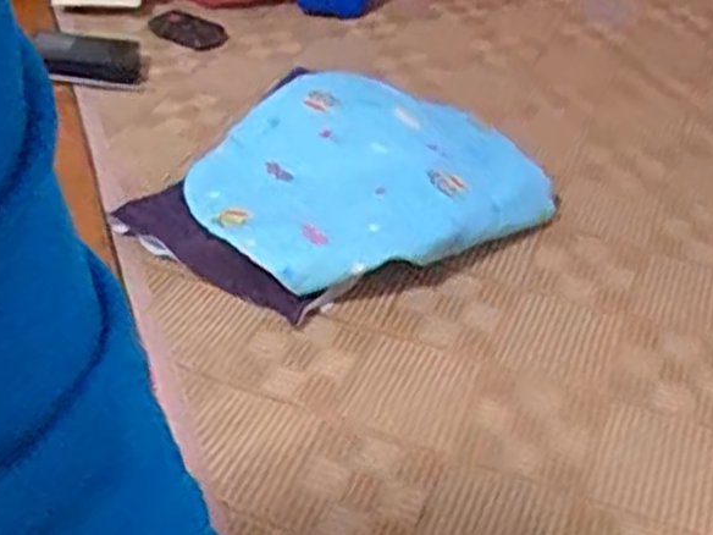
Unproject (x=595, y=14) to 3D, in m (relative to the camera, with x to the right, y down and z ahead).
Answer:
(0.357, -0.379, 1.388)

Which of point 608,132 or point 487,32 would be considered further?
point 487,32

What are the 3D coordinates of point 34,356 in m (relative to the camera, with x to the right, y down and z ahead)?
(-0.103, 0.028, 0.303)

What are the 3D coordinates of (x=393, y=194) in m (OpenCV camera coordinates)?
(0.036, -0.071, 0.909)

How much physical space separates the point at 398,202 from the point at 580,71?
0.553 m

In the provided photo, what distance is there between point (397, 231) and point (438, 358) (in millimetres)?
131

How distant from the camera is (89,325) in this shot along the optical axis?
1.032 feet

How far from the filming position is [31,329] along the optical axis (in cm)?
30.0

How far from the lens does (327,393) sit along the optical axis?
790mm

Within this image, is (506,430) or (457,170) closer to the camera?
(506,430)

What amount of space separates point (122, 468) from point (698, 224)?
0.805 metres

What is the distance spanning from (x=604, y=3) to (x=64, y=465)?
51.11 inches

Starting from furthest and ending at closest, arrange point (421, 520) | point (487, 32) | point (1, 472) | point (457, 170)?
point (487, 32) > point (457, 170) > point (421, 520) > point (1, 472)

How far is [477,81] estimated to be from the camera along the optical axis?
1233mm

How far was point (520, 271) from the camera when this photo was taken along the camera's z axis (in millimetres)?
904

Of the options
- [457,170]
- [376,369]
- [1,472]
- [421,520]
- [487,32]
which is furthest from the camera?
[487,32]

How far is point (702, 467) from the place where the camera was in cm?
72.6

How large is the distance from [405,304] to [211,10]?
707 millimetres

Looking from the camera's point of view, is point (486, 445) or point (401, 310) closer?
point (486, 445)

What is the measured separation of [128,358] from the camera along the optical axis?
32.6 cm

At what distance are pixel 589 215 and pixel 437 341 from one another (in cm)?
28.1

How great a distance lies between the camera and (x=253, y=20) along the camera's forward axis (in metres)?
1.324

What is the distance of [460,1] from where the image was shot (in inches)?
55.16
